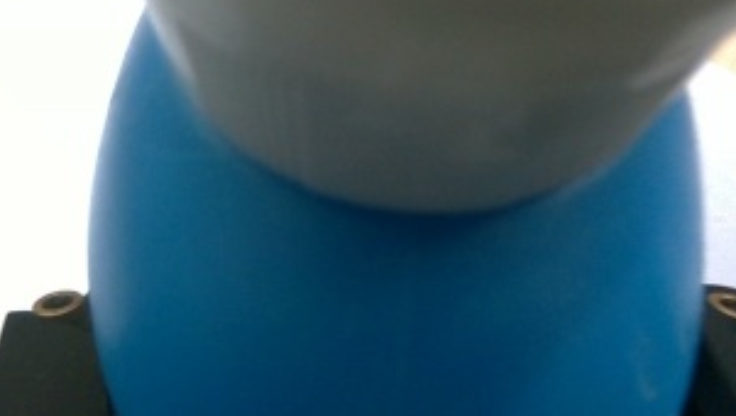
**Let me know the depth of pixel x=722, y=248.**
9.1 in

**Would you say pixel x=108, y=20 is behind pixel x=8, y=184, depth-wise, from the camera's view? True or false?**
True

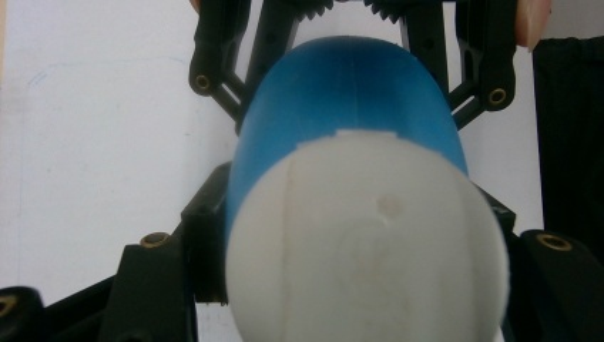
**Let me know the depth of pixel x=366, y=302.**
2.2 in

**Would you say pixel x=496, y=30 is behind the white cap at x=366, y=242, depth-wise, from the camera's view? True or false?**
True

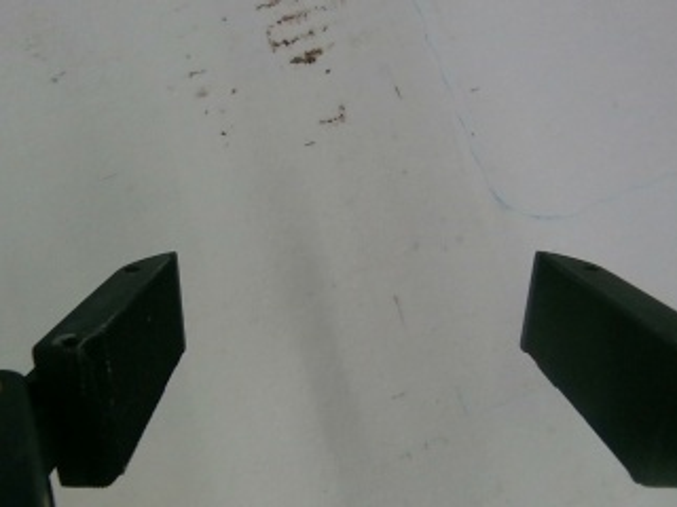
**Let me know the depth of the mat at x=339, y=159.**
8.8 in

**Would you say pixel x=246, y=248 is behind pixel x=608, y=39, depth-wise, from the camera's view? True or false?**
False

